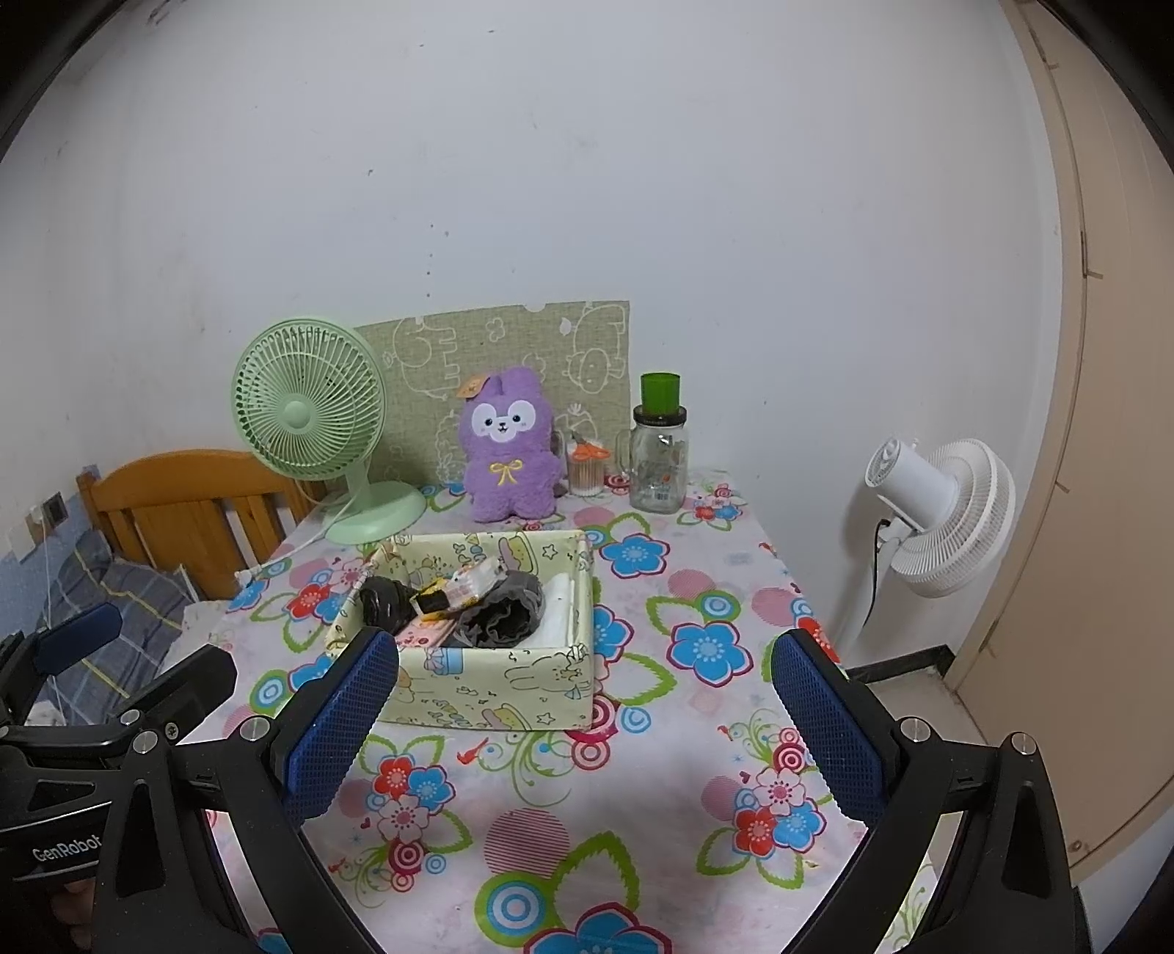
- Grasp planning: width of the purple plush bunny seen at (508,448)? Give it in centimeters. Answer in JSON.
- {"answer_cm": 12.2}
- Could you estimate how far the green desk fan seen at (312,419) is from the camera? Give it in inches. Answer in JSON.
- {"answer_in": 18.2}
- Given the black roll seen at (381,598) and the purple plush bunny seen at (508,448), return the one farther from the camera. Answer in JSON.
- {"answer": "purple plush bunny"}
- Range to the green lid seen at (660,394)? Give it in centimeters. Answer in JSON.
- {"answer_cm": 55.9}
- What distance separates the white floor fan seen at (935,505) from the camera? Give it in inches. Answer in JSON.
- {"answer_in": 22.3}
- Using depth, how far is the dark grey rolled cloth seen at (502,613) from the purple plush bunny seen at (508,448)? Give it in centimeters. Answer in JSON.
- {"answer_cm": 29.5}
